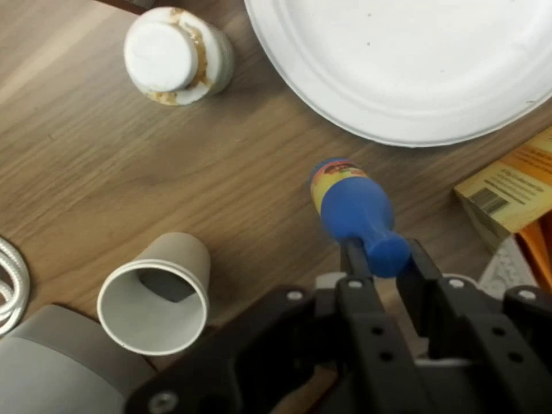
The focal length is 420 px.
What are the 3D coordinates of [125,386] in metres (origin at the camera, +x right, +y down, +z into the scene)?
(-0.105, 0.125, 0.303)

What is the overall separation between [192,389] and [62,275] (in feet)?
0.867

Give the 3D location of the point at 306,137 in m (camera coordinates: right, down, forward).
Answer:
(0.020, -0.046, 0.276)

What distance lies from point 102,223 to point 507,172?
270 millimetres

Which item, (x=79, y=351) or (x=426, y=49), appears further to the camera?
(x=79, y=351)

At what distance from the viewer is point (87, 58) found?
26.4 cm

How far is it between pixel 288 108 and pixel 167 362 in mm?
220

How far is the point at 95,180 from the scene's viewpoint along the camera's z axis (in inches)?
11.39

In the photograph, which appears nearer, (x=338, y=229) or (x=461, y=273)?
(x=338, y=229)

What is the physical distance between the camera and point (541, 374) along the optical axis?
0.080 meters

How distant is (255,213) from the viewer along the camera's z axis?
0.967 ft

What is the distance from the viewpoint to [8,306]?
0.306 m

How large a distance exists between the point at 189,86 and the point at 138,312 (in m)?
0.155

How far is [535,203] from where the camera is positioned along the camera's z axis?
21.4 centimetres

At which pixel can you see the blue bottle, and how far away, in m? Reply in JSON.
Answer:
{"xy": [356, 204], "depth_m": 0.173}

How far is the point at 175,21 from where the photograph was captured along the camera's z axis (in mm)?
184

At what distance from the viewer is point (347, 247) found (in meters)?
0.157

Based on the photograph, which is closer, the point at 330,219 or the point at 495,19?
the point at 330,219
